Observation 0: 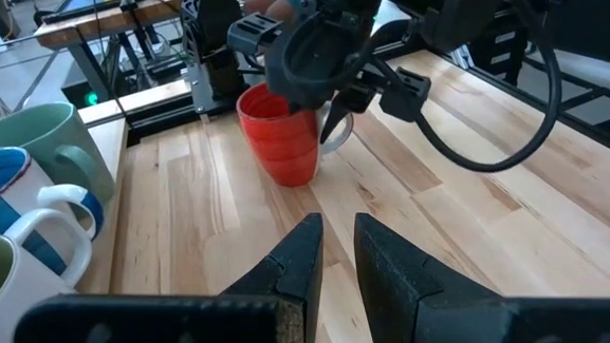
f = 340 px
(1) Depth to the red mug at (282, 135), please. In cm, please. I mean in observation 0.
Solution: roughly 34.2 centimeters
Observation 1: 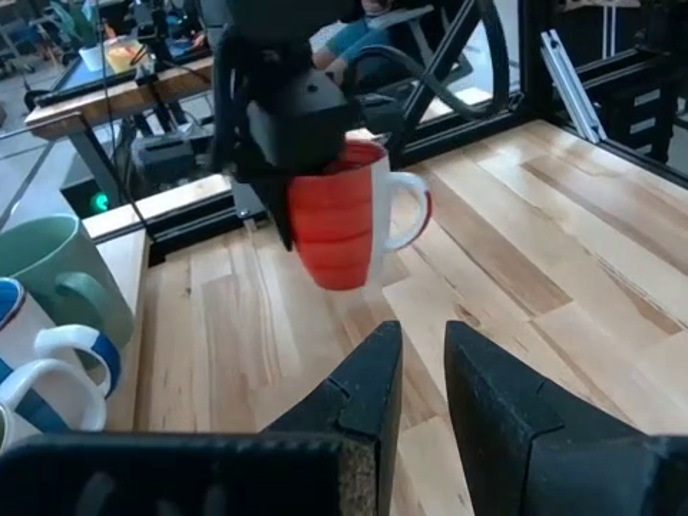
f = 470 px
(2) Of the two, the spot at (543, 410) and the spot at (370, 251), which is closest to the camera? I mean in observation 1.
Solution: the spot at (543, 410)
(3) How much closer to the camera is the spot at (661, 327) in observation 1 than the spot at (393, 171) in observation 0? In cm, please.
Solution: 8.0 centimeters
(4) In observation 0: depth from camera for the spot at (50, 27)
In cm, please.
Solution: roughly 127.3 centimeters
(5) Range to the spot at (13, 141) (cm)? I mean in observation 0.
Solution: roughly 33.6 centimeters
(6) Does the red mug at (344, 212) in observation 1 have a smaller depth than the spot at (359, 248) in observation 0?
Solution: no
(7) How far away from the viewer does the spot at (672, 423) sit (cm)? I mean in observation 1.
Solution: roughly 26.2 centimeters
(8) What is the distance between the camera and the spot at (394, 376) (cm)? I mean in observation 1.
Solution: roughly 7.8 centimeters
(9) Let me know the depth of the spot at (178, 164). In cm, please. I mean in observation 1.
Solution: roughly 28.7 centimeters
